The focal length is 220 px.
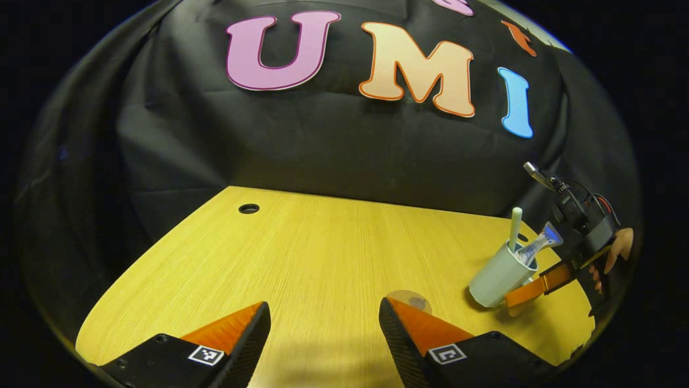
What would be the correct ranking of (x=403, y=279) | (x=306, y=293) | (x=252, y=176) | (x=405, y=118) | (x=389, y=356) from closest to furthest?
(x=389, y=356) → (x=306, y=293) → (x=403, y=279) → (x=405, y=118) → (x=252, y=176)

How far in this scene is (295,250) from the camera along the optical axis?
37.5 centimetres

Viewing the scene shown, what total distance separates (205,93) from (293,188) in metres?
0.427

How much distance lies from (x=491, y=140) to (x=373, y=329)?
0.662 meters

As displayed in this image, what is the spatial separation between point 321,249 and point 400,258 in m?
0.158

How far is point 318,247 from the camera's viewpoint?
0.397m

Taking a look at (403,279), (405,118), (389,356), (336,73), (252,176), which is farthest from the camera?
(252,176)

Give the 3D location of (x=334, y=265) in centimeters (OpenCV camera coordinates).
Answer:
(-1.5, 14.1, 35.0)

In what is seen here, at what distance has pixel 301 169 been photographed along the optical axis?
581 millimetres

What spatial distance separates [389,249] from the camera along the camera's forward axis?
1.375 ft

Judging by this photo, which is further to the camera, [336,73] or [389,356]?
[336,73]

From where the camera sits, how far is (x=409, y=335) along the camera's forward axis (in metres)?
0.087

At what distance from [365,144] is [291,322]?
489 mm

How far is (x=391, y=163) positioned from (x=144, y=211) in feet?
2.753

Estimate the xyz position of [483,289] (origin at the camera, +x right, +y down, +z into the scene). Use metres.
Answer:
(0.221, 0.157, 0.245)

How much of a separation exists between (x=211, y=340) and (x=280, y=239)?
342mm

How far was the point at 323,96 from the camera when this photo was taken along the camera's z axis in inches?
19.18

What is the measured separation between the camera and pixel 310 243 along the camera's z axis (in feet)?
1.329

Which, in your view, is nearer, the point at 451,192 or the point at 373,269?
the point at 373,269

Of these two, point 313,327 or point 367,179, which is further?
point 367,179

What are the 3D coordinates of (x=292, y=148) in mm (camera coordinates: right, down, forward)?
(-138, -143, 551)

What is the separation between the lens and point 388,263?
0.373m

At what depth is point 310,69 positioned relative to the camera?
1.463 feet
